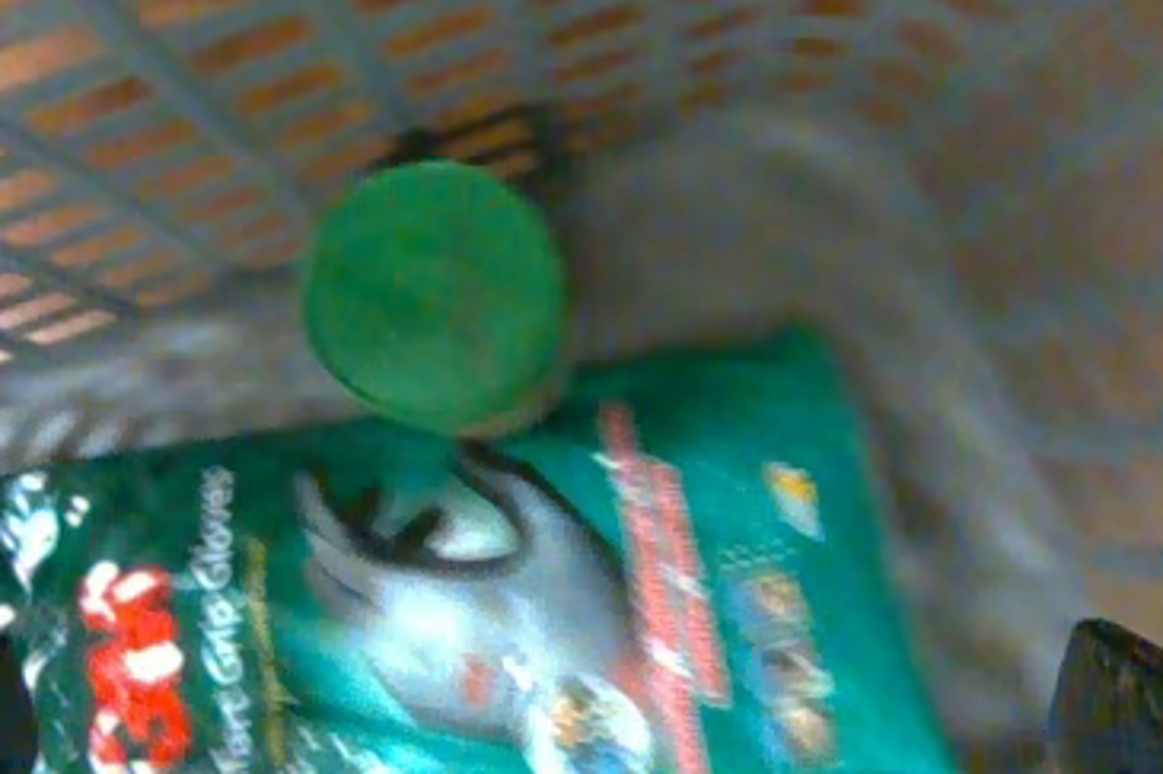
I'd like to know the width of the green-lidded jar.
(A) 9.2 cm
(B) 6.5 cm
Answer: (B) 6.5 cm
Estimate the real-world distance between the green packet near (390, 638) and the green-lidded jar near (438, 285).
(A) 11.0 cm
(B) 17.1 cm
Answer: (A) 11.0 cm
Does the green packet or the green-lidded jar sit farther from the camera?
(A) the green-lidded jar
(B) the green packet
Answer: (B) the green packet
